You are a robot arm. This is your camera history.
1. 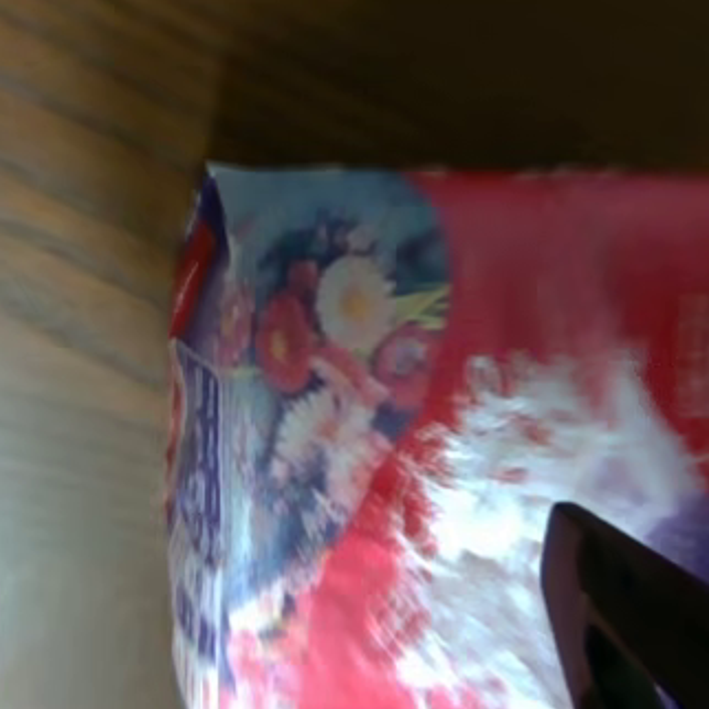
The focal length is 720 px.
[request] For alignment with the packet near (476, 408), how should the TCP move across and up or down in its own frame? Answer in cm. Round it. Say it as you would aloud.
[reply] Right by four centimetres; up by one centimetre.
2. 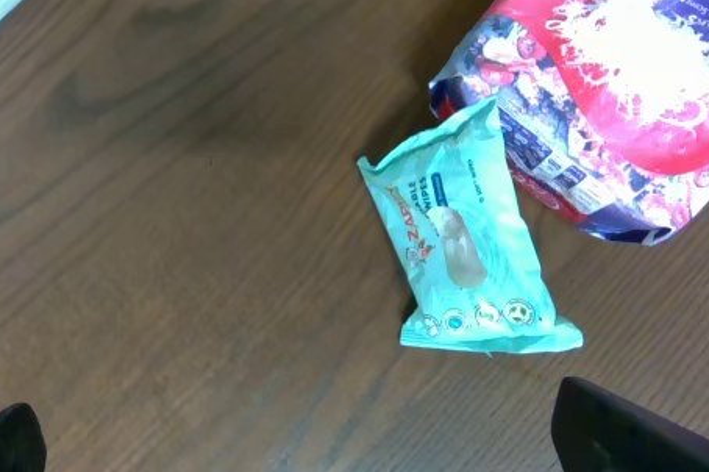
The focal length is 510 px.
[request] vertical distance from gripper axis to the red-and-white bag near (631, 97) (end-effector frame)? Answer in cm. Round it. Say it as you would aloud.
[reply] Up by four centimetres.
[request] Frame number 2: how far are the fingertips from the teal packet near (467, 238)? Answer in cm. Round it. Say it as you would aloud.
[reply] Eighteen centimetres.
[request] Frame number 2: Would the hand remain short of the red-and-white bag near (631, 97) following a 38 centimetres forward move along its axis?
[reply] No.
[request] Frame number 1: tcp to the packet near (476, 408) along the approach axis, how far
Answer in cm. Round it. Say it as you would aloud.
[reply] Three centimetres.
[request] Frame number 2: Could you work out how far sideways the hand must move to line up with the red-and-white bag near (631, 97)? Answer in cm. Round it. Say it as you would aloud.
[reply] Right by fifteen centimetres.
